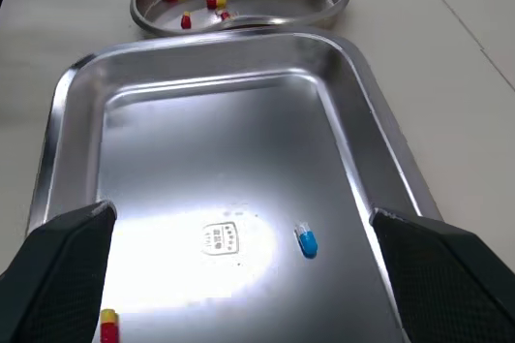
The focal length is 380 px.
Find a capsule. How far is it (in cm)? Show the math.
Position in the image: (307, 239)
Endpoints: (300, 223), (313, 257)
Size in the image = √((313 - 300)² + (257 - 223)²) = 36 px
True size ≈ 2.1 cm
Distance = focal length · true size / size in the image = 380 · 2.1 / 36 = 22.2 cm
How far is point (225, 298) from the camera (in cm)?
19.6
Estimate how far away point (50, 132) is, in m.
0.231
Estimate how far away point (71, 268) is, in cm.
7.0
